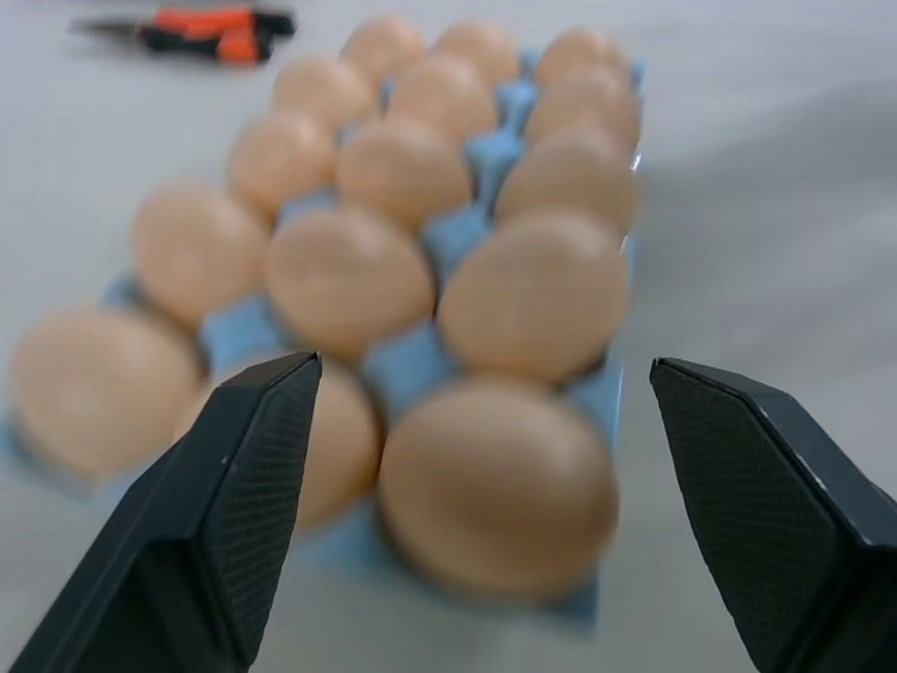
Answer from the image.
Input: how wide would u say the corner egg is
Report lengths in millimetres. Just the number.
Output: 42
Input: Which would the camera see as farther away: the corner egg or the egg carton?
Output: egg carton
